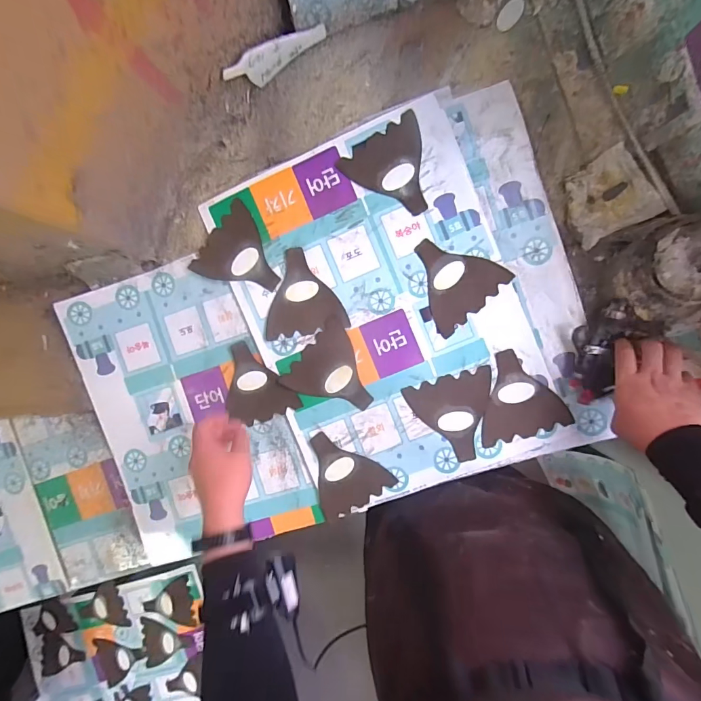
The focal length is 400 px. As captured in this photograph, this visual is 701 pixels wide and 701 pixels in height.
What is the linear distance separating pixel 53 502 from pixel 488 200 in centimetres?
85.0

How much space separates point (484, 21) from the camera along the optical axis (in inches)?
21.84

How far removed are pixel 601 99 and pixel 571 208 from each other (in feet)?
0.471

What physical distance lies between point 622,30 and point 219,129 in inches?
21.38

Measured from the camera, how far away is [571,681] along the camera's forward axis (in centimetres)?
31.0

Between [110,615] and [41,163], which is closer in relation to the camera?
[41,163]

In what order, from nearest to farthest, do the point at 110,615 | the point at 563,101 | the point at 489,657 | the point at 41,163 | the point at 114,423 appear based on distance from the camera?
1. the point at 489,657
2. the point at 41,163
3. the point at 563,101
4. the point at 114,423
5. the point at 110,615

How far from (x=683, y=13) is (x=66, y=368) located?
93.4cm

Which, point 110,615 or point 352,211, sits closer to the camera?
point 352,211

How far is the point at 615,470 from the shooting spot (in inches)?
37.40

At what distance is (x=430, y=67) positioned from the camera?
56.2 centimetres

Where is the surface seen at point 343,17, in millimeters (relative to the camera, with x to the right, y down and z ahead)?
(-10, -464, 564)

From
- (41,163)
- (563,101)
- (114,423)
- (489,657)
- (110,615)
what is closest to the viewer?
(489,657)

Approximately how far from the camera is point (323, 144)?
58.2 centimetres

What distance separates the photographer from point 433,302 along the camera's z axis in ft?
1.892

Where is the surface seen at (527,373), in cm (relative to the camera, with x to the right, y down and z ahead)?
(24.7, 3.3, 56.6)

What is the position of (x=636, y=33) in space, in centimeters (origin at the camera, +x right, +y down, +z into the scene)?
(35.0, -38.7, 49.5)

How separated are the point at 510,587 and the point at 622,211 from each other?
19.04 inches

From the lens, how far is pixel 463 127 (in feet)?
1.839

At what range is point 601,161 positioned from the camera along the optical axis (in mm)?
539

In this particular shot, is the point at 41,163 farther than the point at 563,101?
No

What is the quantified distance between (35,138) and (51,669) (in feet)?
4.127

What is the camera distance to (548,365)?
566 mm
